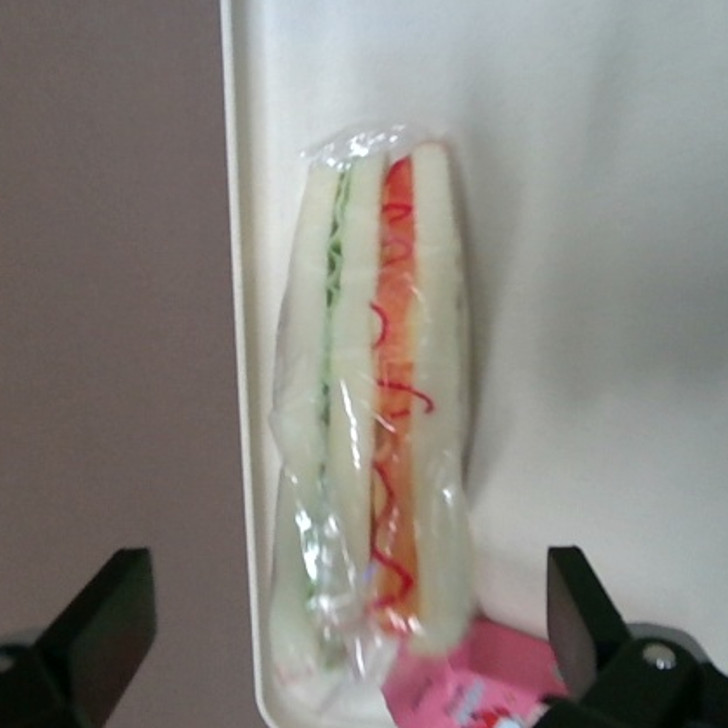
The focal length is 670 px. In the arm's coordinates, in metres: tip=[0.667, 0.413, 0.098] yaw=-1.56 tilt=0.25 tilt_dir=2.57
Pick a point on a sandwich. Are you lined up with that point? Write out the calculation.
Sandwich: pixel (372, 463)
Going straight down, the gripper lands at: (376, 488)
Error right in the picture ~ -0.002 m
Error up in the picture ~ 0.006 m
Picture right, in the arm's axes = (cos(yaw), sin(yaw)) = (cos(-1.56), sin(-1.56)) = (0.011, -1.000)
Picture up, in the arm's axes = (-sin(yaw), cos(yaw)) = (1.000, 0.011)
Move = error right * picture right + error up * picture up = -0.002 * (0.011, -1.000) + 0.006 * (1.000, 0.011) = (0.006, 0.002) m
Target = tip + move = (0.667, 0.413) + (0.006, 0.002) = (0.673, 0.415) m
Distance to move = sqrt(0.006**2 + 0.002**2) = 0.006 m
Lined up (within 0.02 m)? 0.006 < 0.02, so yes
